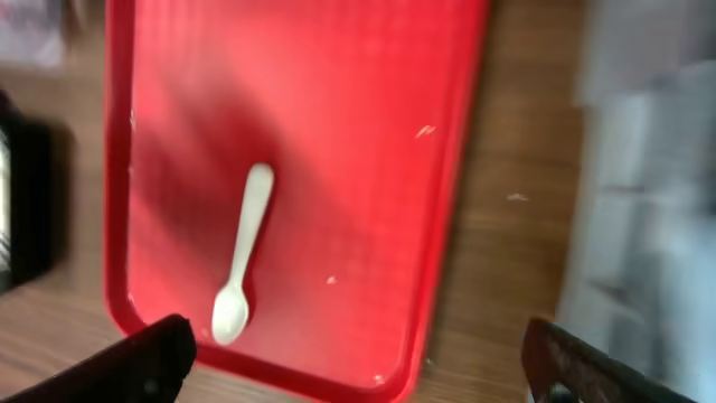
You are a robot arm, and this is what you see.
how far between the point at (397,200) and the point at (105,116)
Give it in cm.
26.2cm.

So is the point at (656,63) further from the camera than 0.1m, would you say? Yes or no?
Yes.

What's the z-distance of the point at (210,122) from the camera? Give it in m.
0.302m.

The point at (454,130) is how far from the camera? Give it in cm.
25.0cm.

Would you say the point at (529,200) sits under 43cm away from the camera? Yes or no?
Yes.

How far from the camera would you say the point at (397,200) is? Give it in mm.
269mm.

